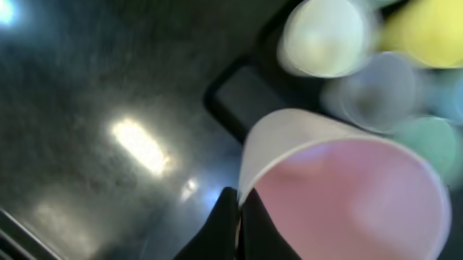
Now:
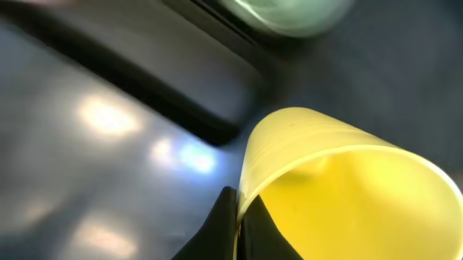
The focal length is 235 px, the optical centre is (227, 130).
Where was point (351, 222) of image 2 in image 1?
out of view
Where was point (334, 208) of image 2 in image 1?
out of view
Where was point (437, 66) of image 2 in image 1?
out of view
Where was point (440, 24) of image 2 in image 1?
out of view
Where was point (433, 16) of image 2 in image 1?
out of view
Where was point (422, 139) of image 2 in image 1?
out of view
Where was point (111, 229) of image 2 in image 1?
out of view
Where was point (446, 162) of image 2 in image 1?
out of view
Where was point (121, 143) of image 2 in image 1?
hidden
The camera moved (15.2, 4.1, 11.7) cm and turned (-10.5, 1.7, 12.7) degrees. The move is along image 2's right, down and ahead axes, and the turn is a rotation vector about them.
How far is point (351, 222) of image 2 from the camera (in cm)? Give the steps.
Same point in image 1: out of view, so can't triangulate
Depth ≈ 12.9 cm
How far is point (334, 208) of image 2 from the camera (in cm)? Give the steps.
Same point in image 1: out of view, so can't triangulate
Depth ≈ 14.1 cm
